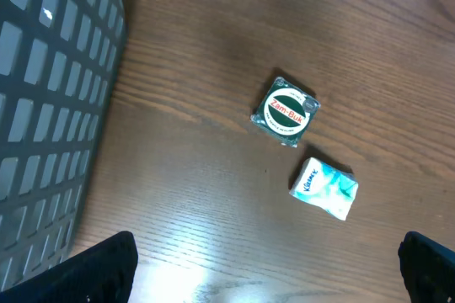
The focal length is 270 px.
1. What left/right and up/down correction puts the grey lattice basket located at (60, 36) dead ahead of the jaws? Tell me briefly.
Translate 135 mm to the left and 62 mm up.
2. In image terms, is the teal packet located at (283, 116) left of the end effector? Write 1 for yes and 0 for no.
0
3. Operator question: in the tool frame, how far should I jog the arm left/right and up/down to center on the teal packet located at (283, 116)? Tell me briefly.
It's 21 mm to the right and 33 mm down.
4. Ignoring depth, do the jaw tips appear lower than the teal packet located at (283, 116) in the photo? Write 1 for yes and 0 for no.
1.
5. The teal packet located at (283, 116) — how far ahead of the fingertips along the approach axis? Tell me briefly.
It's 238 mm.
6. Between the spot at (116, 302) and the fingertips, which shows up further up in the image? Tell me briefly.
The fingertips are further up in the image.
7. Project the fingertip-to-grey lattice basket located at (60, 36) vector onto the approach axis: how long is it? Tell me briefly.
Estimated 122 mm.
